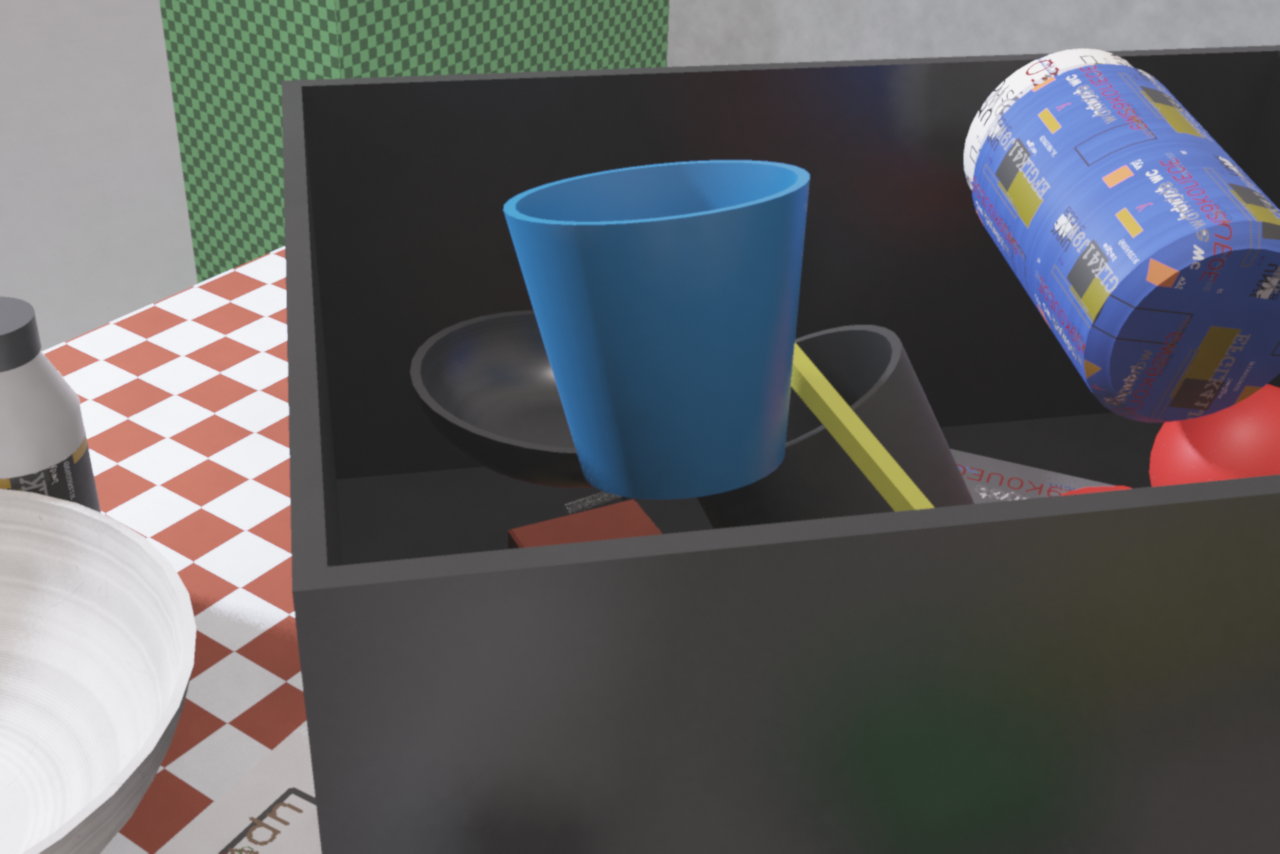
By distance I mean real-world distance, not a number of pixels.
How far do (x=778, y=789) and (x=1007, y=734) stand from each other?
0.055 m

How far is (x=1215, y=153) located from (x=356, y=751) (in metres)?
0.344

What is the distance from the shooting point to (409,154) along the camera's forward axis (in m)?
0.550

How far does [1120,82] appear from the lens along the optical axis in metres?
0.519

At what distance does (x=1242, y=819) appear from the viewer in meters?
0.381

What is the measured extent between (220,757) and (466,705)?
208 mm

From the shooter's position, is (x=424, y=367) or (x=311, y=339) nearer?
(x=311, y=339)

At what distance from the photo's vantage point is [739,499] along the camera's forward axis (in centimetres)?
44.6

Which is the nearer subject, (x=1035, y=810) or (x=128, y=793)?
(x=1035, y=810)

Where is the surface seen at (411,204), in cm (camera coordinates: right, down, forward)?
(-8.6, -8.3, 56.1)

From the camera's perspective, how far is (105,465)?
24.63 inches

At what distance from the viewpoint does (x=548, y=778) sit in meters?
0.323

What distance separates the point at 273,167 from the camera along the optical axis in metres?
2.060

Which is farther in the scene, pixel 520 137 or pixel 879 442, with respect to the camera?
pixel 520 137

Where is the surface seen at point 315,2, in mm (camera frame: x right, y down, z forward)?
(-408, -533, 1877)

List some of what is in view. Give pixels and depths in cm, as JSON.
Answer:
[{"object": "bolt", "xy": [589, 502], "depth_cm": 59.9}, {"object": "jar", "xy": [1130, 235], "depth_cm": 46.5}]

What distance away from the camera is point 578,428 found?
39.2cm

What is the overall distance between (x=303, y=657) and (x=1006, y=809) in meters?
0.175
